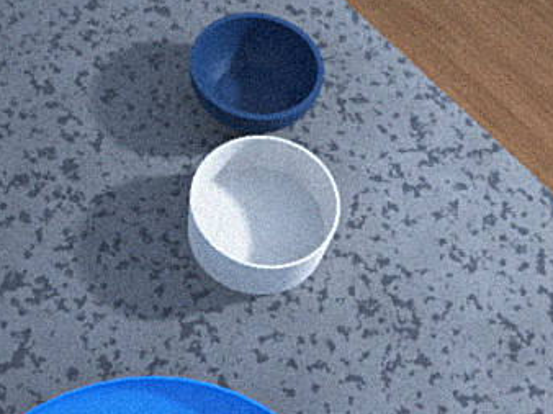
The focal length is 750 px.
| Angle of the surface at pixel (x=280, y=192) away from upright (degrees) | 90 |
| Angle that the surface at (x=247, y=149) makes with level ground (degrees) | 90 |
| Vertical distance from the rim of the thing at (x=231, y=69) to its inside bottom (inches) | 1.4 |
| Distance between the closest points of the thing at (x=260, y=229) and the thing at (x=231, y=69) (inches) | 0.5 |
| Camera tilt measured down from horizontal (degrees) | 60 |
